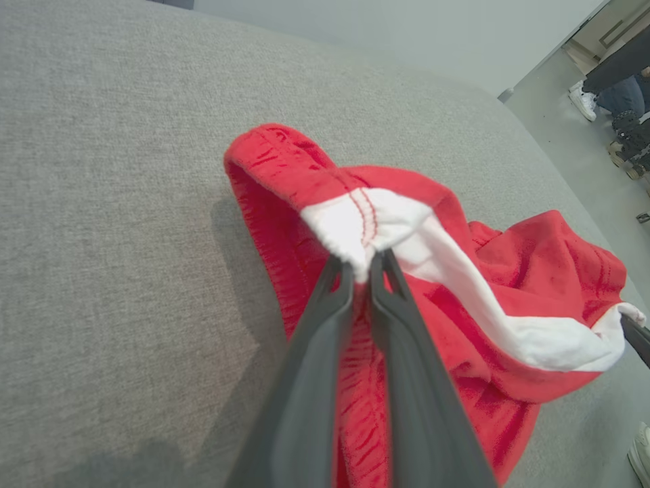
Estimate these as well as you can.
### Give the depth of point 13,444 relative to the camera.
About 0.106 m.

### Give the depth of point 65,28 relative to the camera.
About 0.192 m.

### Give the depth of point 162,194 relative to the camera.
About 0.164 m.

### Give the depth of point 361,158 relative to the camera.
About 0.244 m.

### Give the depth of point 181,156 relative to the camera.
About 0.179 m.

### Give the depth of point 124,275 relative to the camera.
About 0.141 m.

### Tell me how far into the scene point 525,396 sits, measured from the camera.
About 0.164 m.

